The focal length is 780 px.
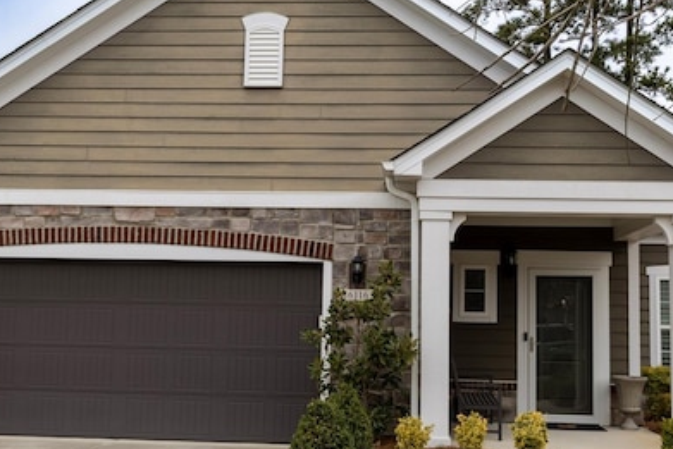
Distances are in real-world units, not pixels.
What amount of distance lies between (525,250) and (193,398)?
453 cm

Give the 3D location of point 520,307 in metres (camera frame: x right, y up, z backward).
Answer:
(2.37, -1.07, -10.04)

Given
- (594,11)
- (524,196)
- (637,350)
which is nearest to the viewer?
(594,11)

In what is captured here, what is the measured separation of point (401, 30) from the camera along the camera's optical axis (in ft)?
30.7

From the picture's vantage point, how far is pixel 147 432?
9.00m

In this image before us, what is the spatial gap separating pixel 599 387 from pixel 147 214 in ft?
19.8

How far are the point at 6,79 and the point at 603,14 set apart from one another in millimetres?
7390

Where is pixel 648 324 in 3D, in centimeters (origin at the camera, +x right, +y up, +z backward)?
(423, -136, -1059)

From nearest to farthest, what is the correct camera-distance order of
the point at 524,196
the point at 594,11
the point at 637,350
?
the point at 594,11 < the point at 524,196 < the point at 637,350

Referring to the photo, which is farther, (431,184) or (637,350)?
(637,350)

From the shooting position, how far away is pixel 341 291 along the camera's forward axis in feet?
27.2

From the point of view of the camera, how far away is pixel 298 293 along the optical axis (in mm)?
9050

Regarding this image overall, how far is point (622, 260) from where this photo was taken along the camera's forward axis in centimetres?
1028

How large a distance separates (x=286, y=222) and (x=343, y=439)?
3542 mm

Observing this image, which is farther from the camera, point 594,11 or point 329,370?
point 329,370

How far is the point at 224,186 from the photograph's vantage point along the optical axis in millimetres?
9164

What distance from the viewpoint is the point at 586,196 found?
8.04 m

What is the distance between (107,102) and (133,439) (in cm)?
402

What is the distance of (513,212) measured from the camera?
8161 mm

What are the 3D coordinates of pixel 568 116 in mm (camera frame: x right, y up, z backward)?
(2413, 1125, -8123)

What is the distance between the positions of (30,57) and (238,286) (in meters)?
3.66

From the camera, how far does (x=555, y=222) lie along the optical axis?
31.2 feet

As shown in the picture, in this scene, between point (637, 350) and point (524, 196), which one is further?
point (637, 350)
